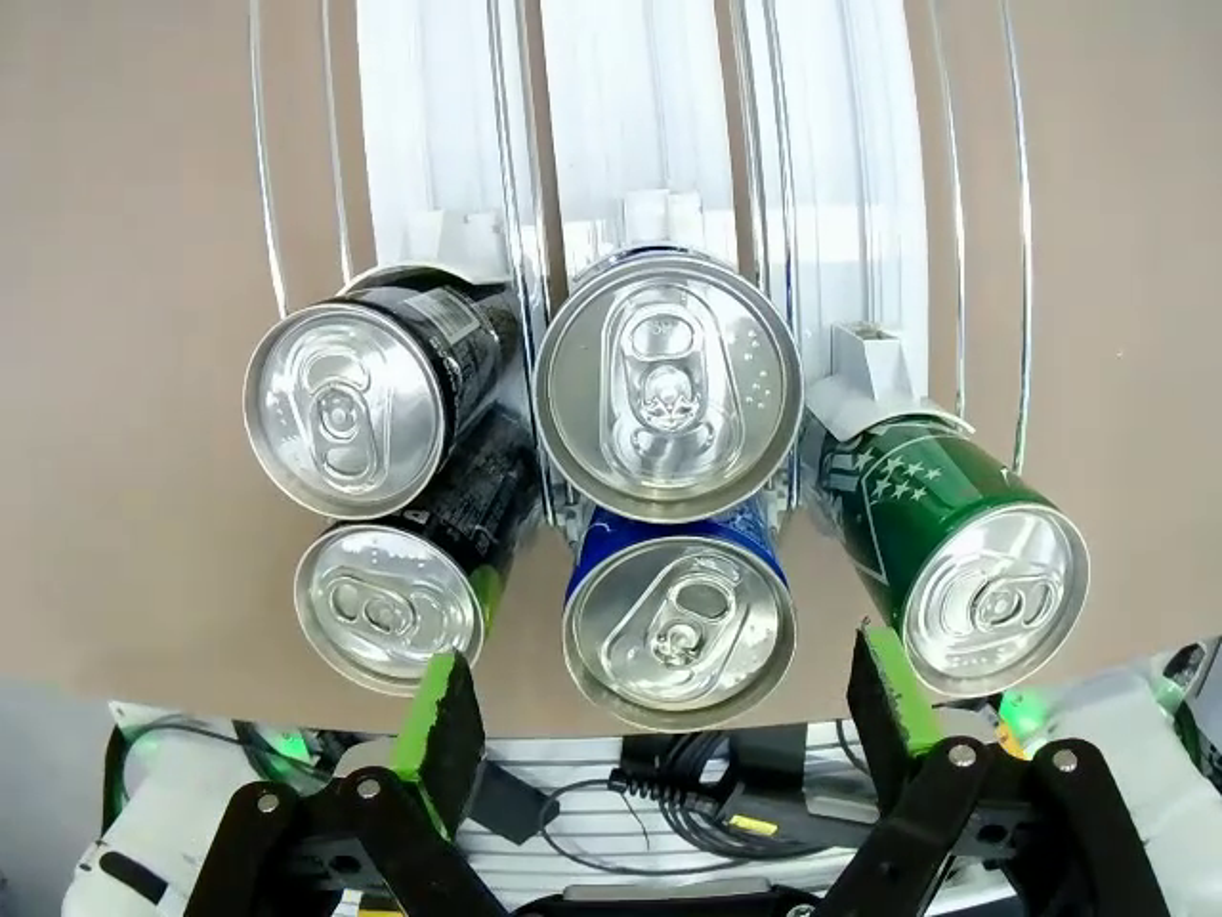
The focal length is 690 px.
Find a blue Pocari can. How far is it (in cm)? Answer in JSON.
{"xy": [680, 625], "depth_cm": 14.5}
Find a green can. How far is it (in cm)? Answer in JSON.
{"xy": [965, 554], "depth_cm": 13.6}
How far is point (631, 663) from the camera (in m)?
0.149
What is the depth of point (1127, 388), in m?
0.260
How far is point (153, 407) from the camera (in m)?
0.286
